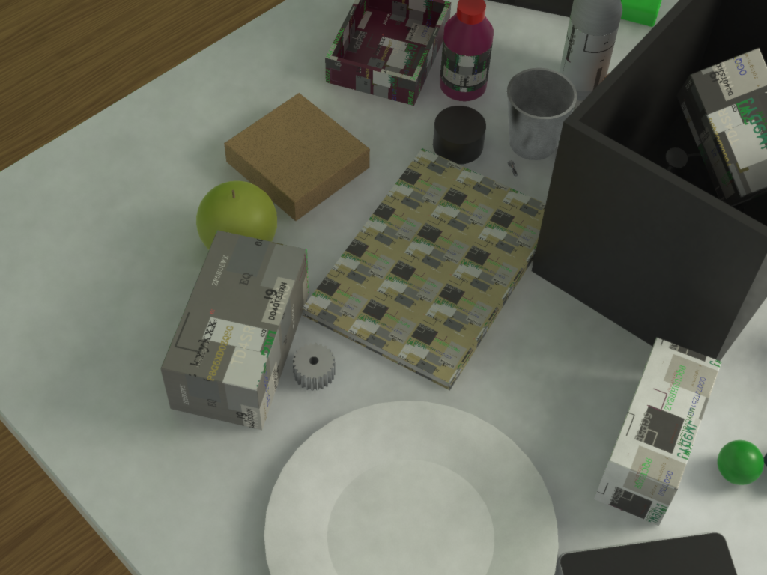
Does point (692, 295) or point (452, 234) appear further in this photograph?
point (452, 234)

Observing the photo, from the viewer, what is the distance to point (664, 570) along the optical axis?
102.8 cm

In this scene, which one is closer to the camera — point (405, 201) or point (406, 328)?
point (406, 328)

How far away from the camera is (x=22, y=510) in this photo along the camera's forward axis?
1.71 m

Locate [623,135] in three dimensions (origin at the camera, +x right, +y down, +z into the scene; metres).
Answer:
(0.235, -0.148, 1.184)

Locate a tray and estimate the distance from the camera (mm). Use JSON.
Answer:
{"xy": [387, 47], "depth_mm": 1384}

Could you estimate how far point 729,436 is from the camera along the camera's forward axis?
3.650 feet

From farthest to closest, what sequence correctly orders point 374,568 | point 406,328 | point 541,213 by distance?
1. point 541,213
2. point 406,328
3. point 374,568

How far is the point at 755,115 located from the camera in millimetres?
1064

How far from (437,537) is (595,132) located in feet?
1.22

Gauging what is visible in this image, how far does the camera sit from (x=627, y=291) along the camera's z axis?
44.63 inches

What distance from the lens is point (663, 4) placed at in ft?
4.72

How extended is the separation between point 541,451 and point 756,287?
0.786 feet

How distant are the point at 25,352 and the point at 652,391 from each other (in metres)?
0.58

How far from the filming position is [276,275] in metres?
1.11

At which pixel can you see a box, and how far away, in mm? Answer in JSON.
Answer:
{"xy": [237, 330], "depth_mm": 1078}

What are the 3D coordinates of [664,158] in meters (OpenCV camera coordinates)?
(0.301, -0.139, 1.298)

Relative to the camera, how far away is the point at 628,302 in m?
1.14

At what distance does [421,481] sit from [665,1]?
27.55 inches
